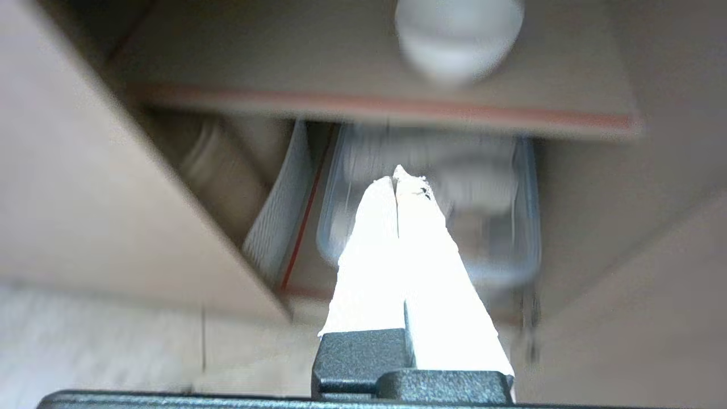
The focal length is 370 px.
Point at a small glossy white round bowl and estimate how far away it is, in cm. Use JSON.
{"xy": [445, 54], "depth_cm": 32.5}
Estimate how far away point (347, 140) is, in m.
0.609
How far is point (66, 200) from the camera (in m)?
0.372
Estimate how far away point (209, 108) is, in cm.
39.7
